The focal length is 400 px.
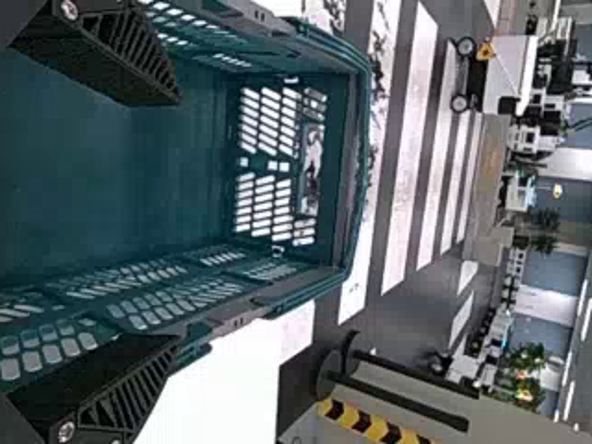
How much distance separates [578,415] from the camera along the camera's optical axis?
346.70 inches

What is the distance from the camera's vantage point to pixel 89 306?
26.8 centimetres

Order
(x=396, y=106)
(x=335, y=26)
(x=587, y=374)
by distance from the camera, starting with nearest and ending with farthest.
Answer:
(x=335, y=26), (x=396, y=106), (x=587, y=374)

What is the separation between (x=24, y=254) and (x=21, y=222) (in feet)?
0.073

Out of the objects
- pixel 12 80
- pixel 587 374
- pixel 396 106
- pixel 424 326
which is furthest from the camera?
pixel 587 374

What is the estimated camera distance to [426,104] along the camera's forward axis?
3.325 m

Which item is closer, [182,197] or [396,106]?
[182,197]

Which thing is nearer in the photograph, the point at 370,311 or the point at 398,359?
the point at 370,311

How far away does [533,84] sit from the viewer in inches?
292.37

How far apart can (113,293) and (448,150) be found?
14.466 feet

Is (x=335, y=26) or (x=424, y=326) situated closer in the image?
(x=335, y=26)

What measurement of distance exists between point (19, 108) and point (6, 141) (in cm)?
2.3

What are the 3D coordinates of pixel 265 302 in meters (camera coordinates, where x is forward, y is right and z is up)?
(0.285, -0.021, -0.057)

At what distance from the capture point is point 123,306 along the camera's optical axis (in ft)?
0.891

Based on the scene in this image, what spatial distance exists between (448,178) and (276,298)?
4544mm

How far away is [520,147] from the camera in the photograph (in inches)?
307.92

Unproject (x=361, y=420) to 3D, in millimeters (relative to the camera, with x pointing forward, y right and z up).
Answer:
(2404, 401, -1208)

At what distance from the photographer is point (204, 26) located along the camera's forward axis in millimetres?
256

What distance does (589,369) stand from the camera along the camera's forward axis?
8674 mm

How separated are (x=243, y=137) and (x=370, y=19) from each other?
216.5cm

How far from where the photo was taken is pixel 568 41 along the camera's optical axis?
23.354ft

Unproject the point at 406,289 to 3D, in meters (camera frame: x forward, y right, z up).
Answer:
(3.767, 1.057, -0.647)

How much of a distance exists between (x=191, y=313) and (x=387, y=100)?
102.67 inches
